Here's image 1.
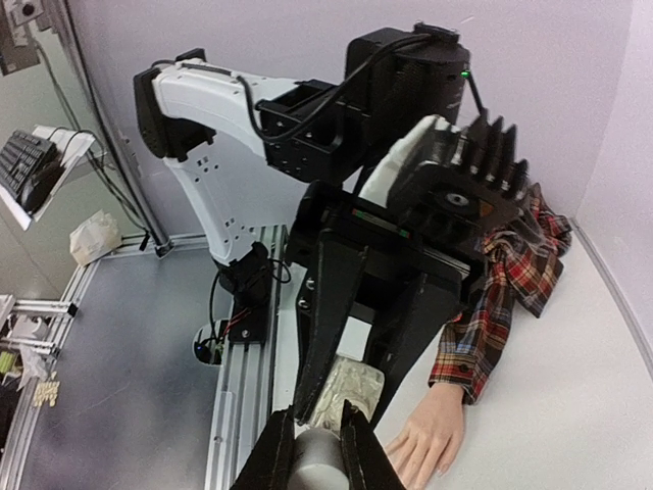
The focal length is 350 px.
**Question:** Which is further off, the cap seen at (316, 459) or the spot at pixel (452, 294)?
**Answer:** spot at pixel (452, 294)

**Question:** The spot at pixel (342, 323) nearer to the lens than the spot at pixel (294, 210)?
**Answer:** Yep.

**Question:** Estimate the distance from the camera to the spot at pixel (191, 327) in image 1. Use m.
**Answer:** 0.645

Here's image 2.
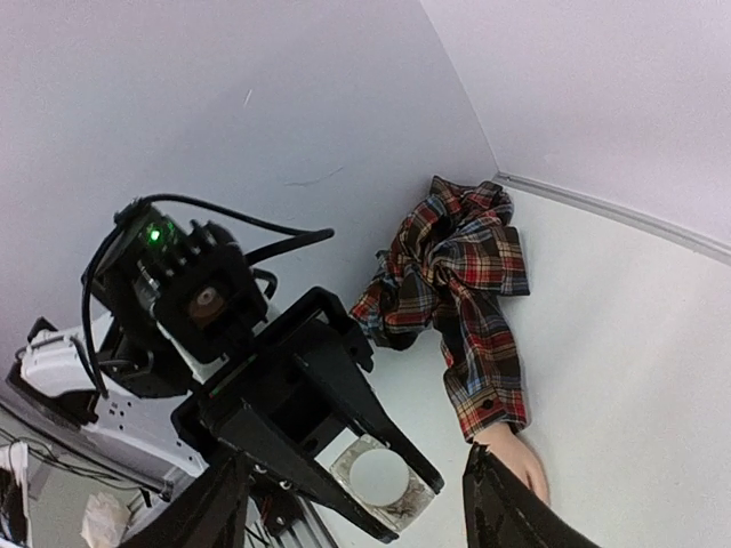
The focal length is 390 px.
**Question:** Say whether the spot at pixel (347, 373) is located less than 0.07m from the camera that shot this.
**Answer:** Nope.

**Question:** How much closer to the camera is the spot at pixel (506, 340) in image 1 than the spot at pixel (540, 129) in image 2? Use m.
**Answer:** 0.113

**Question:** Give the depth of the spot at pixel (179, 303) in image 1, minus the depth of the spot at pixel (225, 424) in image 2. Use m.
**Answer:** 0.545

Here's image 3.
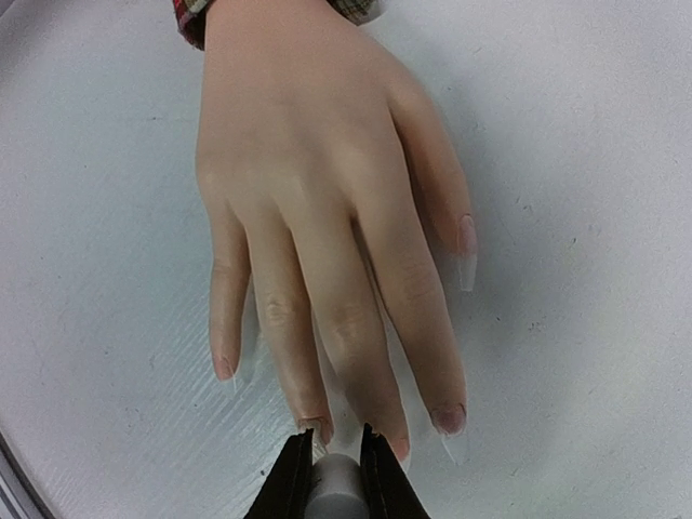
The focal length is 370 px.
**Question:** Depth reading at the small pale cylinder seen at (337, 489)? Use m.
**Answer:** 0.069

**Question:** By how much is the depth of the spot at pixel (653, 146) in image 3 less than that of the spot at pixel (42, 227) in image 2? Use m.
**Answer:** 0.330

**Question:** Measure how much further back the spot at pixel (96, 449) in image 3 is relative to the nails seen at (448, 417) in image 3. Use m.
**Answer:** 0.040

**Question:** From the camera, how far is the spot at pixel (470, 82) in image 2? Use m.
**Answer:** 0.704

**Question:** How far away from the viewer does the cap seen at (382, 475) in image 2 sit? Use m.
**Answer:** 0.121

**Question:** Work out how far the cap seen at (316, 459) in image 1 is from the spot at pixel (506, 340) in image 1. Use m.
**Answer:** 0.580

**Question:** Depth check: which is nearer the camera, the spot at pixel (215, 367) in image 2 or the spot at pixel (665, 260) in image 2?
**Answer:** spot at pixel (215, 367) in image 2

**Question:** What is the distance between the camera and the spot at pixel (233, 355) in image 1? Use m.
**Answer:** 0.586

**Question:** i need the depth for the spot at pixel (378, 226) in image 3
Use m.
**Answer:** 0.103

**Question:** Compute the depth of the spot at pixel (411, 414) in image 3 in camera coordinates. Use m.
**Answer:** 0.123

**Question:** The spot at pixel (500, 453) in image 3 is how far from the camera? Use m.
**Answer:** 0.116

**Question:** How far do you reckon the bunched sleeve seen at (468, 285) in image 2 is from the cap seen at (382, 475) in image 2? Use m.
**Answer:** 0.515

